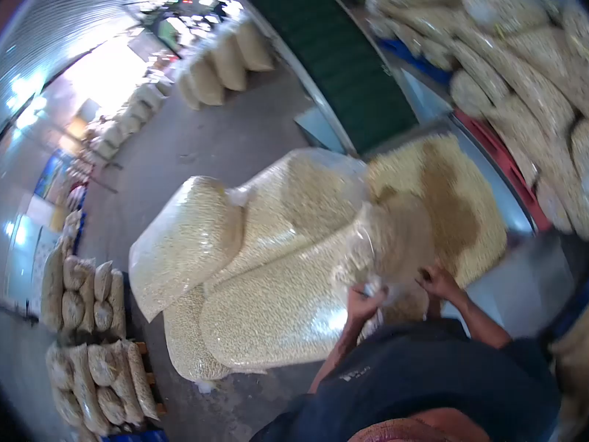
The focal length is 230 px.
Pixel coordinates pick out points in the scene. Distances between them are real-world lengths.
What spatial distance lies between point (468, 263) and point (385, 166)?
89.8cm

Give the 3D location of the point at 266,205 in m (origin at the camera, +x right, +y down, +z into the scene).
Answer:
(-0.134, -0.073, 1.080)

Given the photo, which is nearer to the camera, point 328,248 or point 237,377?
point 328,248

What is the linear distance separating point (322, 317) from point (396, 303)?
0.319 m

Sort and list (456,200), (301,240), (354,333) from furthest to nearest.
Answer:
(456,200)
(301,240)
(354,333)

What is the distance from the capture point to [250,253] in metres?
1.064

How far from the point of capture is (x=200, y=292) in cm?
119.2

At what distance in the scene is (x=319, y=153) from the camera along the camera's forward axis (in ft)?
4.203

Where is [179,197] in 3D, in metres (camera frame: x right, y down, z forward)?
(-0.561, -0.109, 0.997)

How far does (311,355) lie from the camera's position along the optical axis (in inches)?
31.91

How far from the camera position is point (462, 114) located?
137.5 centimetres

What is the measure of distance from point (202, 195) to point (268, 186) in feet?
1.088

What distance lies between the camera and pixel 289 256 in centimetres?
101.8

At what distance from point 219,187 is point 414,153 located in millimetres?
1481

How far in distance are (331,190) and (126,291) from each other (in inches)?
129.19

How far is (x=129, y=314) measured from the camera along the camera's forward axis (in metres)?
2.506

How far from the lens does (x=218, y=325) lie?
3.235 ft

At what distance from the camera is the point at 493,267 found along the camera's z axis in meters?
1.055

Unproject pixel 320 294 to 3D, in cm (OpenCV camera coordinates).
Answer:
(9.8, 27.6, 82.3)

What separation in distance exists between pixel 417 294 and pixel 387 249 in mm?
190

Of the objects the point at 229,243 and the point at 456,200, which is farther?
the point at 456,200

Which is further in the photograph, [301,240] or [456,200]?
[456,200]

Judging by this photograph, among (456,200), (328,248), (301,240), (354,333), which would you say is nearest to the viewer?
(354,333)
